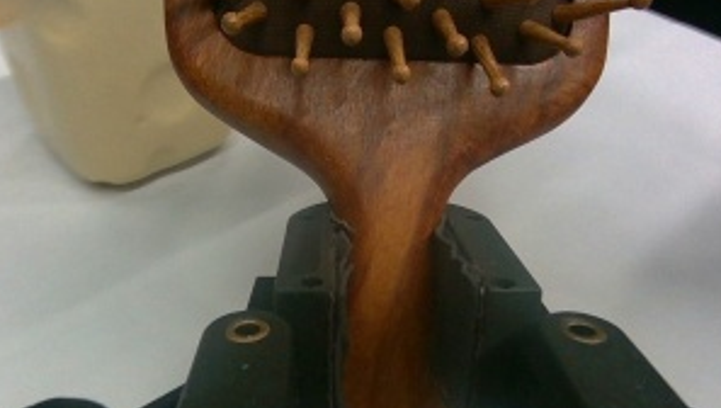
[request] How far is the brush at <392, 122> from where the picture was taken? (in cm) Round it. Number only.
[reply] 9
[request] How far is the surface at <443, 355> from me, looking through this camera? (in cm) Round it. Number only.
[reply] 8
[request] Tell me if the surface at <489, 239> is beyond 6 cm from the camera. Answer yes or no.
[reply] yes
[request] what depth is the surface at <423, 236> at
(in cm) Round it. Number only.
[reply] 9
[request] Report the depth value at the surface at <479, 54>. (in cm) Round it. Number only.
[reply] 9
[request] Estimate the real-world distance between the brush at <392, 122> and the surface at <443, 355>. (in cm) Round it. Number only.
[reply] 4
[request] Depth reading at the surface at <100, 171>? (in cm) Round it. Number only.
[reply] 23
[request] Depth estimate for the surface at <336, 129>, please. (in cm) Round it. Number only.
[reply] 9
